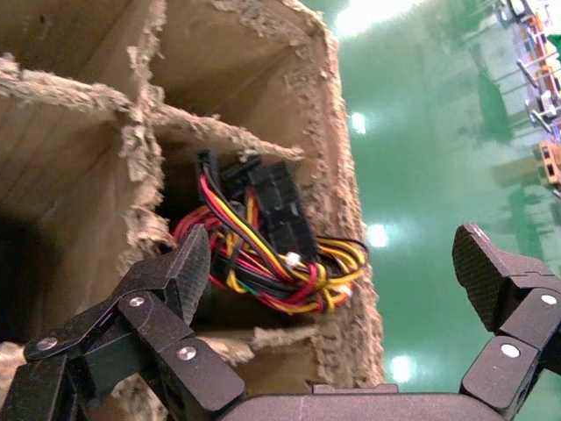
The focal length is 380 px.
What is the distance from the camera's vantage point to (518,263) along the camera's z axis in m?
0.12

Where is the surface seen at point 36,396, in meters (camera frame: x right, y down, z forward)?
(-0.048, 0.037, 0.078)

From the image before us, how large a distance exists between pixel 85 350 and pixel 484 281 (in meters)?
0.12

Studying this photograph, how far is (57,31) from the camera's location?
197mm

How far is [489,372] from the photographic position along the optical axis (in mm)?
74

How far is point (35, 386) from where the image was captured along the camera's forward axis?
0.08m

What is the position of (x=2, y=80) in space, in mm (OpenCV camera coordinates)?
(-89, -42, 128)

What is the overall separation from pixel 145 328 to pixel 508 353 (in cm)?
8.2

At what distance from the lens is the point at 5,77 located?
0.13 meters

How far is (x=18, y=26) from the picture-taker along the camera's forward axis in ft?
0.63

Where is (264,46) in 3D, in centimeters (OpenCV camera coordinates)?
(-0.9, -9.9, 23.3)

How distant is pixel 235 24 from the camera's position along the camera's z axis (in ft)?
0.70

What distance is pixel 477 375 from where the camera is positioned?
0.239 ft

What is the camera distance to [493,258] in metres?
0.12

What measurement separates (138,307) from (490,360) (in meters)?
0.08
